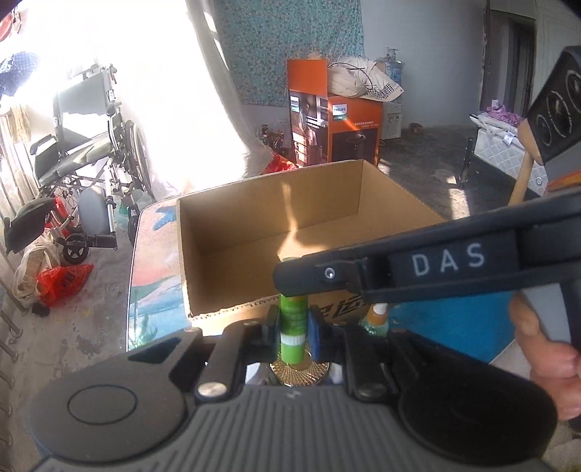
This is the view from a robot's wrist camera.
- distance camera to the spot at column 276, row 25: 151.8 cm
- the spot at column 423, row 175 distance to camera: 172.6 cm
- the spot at column 285, row 283 distance from lens: 13.5 cm
- the spot at column 95, row 284 observed depth: 104.9 cm
- camera proximity the spot at column 464, row 260 vs the spot at column 101, row 177: the spot at column 464, row 260
- the spot at column 354, row 342 depth value: 8.6 cm
